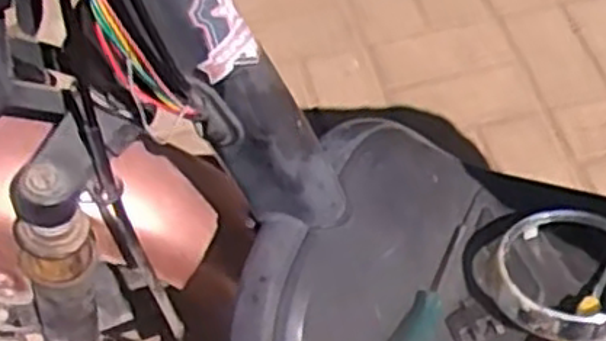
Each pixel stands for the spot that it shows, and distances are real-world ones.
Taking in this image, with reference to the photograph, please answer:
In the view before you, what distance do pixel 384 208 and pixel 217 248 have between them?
0.158 m

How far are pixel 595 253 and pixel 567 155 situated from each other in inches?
20.11

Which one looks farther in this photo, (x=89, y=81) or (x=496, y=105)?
(x=496, y=105)

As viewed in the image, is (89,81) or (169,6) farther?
(89,81)

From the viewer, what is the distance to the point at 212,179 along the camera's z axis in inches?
26.98

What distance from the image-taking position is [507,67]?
1184 mm

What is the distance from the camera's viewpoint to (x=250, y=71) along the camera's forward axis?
49.1 centimetres

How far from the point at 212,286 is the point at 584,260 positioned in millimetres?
298

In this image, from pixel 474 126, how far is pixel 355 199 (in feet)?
1.883

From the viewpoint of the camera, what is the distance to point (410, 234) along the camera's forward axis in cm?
60.8

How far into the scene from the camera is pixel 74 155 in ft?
1.819

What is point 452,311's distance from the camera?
0.591 meters

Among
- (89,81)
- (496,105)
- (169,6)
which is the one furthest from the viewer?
(496,105)

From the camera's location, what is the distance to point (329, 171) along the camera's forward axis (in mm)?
547

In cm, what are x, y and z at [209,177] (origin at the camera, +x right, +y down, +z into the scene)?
(-6.9, 0.6, 68.4)

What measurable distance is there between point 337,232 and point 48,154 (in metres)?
0.184

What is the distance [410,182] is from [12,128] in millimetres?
281

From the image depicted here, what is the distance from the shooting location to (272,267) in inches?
21.83

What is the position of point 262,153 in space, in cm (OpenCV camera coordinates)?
(-2.3, -1.0, 52.5)

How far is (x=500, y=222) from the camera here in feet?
2.061

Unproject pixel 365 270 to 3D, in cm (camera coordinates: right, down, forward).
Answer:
(4.2, 6.7, 58.0)

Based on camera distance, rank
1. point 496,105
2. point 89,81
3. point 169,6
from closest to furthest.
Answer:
point 169,6
point 89,81
point 496,105

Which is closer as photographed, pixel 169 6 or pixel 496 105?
pixel 169 6
